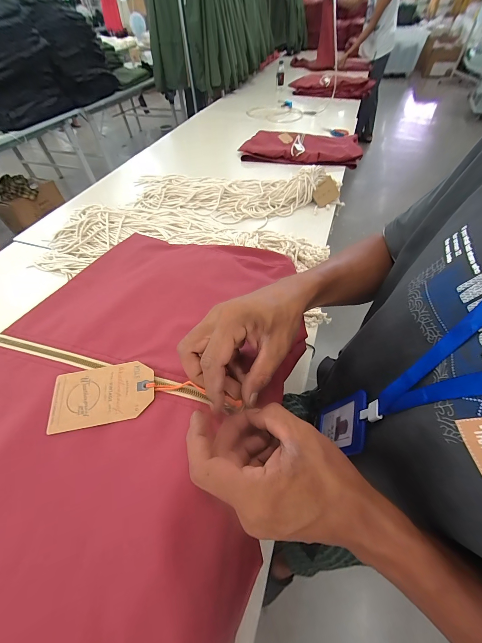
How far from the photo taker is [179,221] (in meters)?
0.985

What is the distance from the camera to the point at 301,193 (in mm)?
1050

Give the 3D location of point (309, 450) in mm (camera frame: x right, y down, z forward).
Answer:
(49, 92, 180)

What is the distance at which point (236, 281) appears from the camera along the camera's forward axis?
14.84 inches

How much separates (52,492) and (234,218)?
0.996 metres

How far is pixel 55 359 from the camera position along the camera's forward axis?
28.4 cm

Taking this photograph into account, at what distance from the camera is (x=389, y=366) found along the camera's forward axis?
0.795 ft

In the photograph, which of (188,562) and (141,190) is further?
(141,190)

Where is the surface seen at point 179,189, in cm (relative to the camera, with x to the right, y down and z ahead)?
(-27.5, -59.0, 113.0)

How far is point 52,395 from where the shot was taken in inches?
10.11

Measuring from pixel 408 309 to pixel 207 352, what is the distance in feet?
0.587

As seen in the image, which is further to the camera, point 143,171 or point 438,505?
point 143,171

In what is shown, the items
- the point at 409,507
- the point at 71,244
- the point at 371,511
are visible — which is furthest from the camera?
the point at 71,244

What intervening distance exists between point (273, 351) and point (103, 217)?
3.044 ft

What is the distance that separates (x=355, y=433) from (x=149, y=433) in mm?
212

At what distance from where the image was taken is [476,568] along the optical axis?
0.165 m

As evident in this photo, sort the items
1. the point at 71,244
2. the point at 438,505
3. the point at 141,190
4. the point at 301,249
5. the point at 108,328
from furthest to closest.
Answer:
the point at 141,190, the point at 71,244, the point at 301,249, the point at 108,328, the point at 438,505

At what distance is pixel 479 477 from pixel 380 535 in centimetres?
7.0

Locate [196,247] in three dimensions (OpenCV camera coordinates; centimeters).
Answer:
(-7.6, -12.7, 43.5)

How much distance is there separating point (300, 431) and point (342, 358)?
0.528ft

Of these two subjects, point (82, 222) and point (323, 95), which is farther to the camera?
point (323, 95)

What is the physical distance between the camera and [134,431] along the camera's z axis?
0.236m

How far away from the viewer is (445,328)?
0.189 meters
